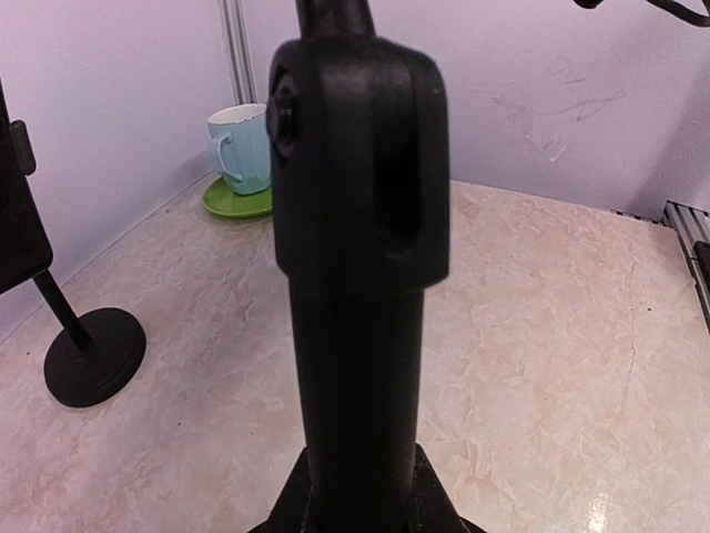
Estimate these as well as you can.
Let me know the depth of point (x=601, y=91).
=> Maybe 42.5 centimetres.
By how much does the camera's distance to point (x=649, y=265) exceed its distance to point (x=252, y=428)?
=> Looks like 9.9 centimetres.
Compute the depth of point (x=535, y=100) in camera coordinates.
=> It's about 47.9 centimetres away.
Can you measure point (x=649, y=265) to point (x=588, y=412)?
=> Approximately 22.4 centimetres.
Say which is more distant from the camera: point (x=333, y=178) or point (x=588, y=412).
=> Point (x=588, y=412) is further.
